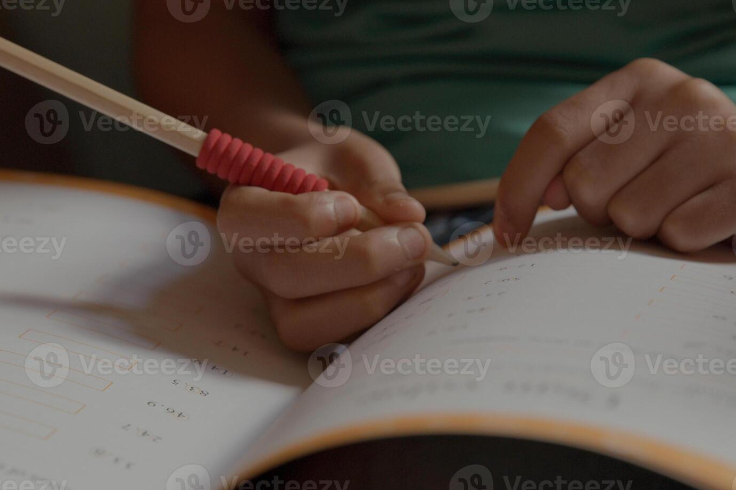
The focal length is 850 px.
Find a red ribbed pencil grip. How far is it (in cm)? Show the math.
Location: (253, 166)
Edges: (201, 148), (325, 188)
Size in pixels = sqrt((325 - 201)^2 + (188 - 148)^2) = 130 px
Actual size: about 3.4 cm
Depth = focal length * actual size / size in pixels = 850 * 3.4 / 130 = 22.2 cm
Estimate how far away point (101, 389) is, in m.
0.19
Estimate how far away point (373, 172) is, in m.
0.24
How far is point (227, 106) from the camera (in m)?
0.31
